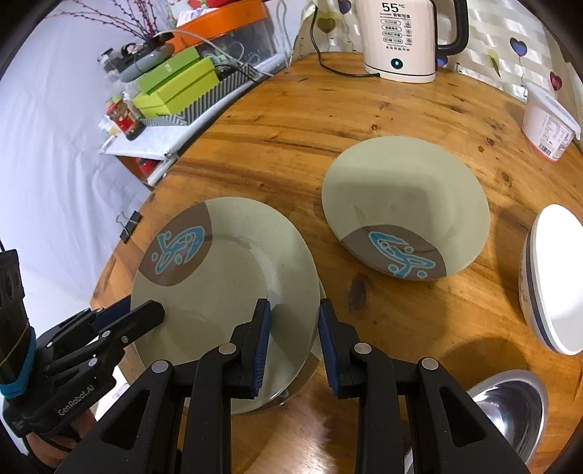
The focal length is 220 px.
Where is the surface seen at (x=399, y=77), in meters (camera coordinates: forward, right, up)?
(0.270, 0.188, 0.294)

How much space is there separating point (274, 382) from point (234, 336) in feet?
0.132

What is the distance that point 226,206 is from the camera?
0.520 ft

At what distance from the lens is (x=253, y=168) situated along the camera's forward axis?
25.0cm

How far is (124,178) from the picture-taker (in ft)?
2.709

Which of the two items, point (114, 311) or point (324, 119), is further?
point (324, 119)

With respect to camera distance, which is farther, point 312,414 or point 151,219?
point 151,219

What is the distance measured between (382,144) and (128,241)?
355 millimetres

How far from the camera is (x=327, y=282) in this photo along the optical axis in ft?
0.557

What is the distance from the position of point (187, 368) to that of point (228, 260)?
0.297ft

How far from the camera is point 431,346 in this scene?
126mm

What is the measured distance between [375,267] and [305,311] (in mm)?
60

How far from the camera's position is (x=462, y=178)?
0.155 meters

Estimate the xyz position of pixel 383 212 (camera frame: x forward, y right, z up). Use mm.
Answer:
(172, 76, 29)

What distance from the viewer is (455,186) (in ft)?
0.516

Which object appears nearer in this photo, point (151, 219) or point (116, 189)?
point (151, 219)

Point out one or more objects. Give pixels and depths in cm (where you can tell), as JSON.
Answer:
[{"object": "kettle", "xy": [400, 37]}, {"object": "wooden table", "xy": [291, 120], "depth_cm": 27.7}, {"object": "steel bowl", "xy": [510, 405]}, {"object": "white tub", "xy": [547, 123]}, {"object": "green plate", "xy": [226, 291], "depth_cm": 14.5}, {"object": "deep green dish", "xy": [405, 204], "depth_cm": 17.0}]

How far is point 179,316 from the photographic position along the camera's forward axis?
14.6 centimetres
